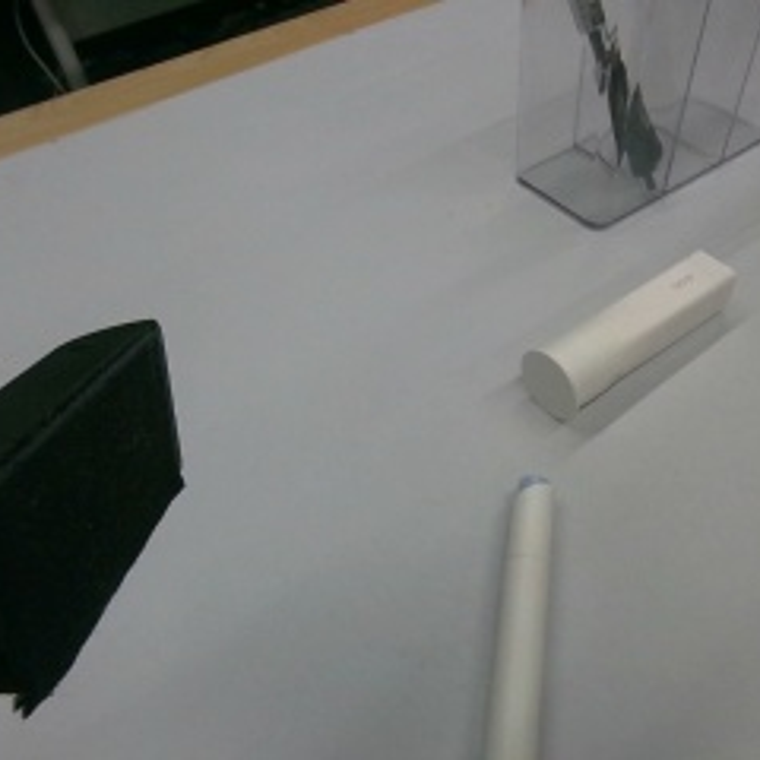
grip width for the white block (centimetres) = 2
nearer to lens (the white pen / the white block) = white pen
